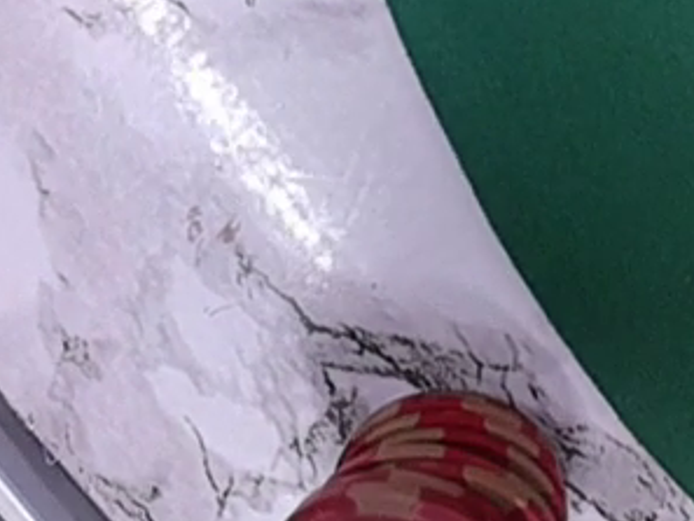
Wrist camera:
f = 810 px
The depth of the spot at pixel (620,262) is 11.8cm.
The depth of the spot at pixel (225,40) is 12.4cm.
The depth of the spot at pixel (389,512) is 10.7cm.
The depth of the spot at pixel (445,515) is 10.6cm.
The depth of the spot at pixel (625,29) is 10.7cm.
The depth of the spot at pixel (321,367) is 13.7cm.
